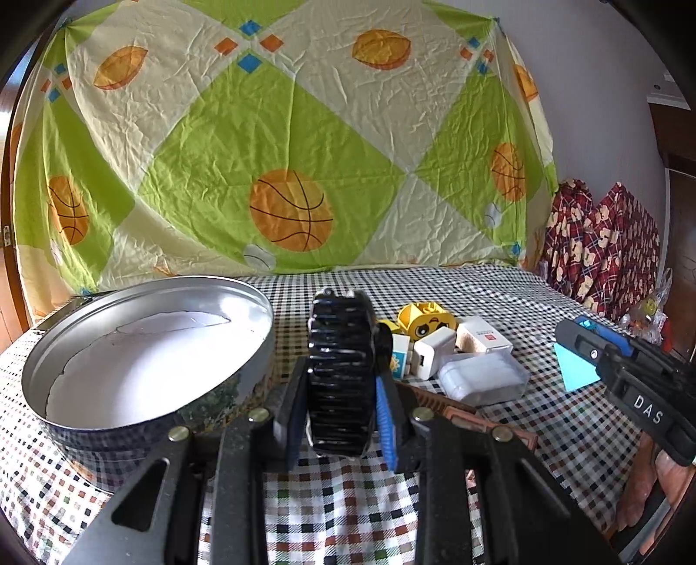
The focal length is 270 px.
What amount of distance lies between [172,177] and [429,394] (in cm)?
51.2

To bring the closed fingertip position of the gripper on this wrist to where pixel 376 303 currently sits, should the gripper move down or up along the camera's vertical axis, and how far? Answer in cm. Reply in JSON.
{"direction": "up", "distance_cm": 2.5}

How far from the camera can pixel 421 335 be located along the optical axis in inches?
11.16

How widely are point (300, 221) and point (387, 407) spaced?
1.442ft

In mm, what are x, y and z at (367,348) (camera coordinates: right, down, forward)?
(11, 20, 105)

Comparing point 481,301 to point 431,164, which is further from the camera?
point 431,164

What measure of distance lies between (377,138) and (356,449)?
1.681 feet

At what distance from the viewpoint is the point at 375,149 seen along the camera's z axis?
0.454 metres

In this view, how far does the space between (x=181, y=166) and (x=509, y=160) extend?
74.4cm

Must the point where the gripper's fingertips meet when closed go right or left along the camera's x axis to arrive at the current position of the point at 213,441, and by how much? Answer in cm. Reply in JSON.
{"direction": "left", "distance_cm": 4.0}

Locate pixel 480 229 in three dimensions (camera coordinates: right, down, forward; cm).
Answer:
(34.4, -16.6, 57.3)

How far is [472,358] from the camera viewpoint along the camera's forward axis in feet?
0.749

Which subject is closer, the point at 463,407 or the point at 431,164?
the point at 463,407

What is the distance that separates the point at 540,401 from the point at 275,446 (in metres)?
0.245

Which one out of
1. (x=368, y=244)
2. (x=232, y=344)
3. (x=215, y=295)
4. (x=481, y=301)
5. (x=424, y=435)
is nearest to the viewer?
(x=424, y=435)

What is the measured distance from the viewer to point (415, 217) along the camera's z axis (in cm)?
52.8

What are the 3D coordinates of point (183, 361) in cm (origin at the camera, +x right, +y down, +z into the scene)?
(-16.3, 6.7, 23.8)

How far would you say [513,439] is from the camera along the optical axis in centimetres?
5.9

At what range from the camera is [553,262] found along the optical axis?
62.5cm

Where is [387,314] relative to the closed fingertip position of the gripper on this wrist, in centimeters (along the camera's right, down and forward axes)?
(6.7, -1.1, 24.2)

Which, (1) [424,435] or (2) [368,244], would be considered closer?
(1) [424,435]

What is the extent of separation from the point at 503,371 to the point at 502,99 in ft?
2.306

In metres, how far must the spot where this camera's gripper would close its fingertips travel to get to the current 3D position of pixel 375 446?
0.082

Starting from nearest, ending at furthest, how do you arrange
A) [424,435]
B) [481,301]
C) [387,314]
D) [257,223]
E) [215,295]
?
[424,435], [215,295], [387,314], [481,301], [257,223]

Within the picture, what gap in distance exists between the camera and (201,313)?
0.319 meters

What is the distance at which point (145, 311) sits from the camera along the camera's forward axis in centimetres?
29.2

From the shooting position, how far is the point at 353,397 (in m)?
0.102
